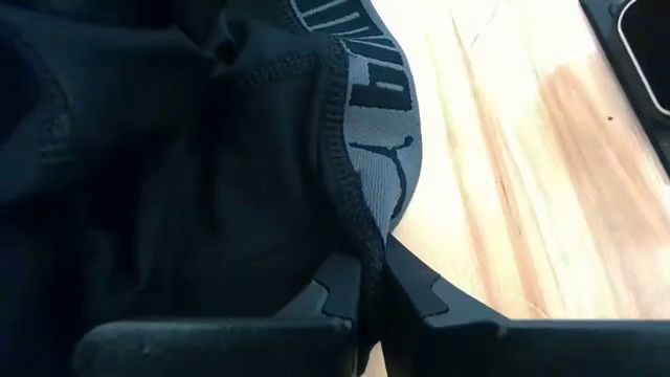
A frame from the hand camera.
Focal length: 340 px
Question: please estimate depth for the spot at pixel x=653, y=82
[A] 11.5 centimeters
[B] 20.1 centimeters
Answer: A

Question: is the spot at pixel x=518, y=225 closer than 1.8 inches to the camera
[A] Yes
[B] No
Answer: B

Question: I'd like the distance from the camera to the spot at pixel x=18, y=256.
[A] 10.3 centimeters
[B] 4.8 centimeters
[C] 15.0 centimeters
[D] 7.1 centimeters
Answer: A

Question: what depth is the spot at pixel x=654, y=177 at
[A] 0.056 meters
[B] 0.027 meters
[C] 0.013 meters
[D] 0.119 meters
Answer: D

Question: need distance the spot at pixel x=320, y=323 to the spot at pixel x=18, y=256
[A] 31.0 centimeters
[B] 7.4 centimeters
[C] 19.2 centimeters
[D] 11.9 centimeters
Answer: D

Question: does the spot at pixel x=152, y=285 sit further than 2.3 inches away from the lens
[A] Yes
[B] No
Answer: A

